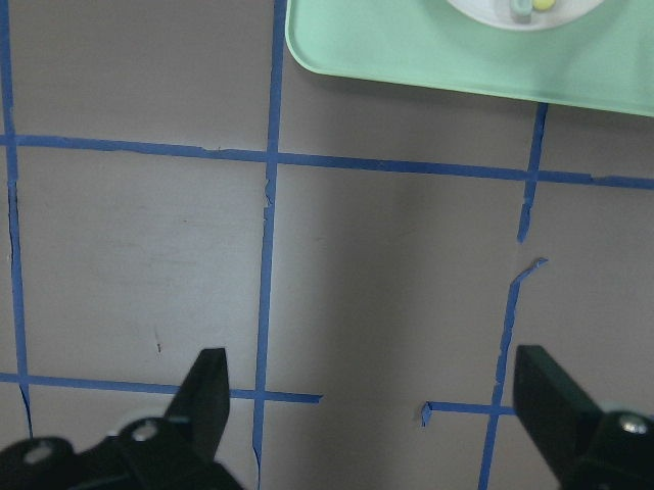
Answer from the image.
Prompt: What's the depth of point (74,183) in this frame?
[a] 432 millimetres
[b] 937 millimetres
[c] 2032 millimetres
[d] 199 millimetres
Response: [a] 432 millimetres

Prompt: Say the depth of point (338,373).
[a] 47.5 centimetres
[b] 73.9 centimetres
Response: [a] 47.5 centimetres

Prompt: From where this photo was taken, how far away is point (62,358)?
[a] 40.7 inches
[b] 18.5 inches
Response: [b] 18.5 inches

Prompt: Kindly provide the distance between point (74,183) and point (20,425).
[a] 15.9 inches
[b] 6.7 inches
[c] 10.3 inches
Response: [c] 10.3 inches

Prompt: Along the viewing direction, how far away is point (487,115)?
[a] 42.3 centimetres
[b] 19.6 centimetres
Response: [a] 42.3 centimetres

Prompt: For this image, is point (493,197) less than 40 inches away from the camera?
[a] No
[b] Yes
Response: [b] Yes

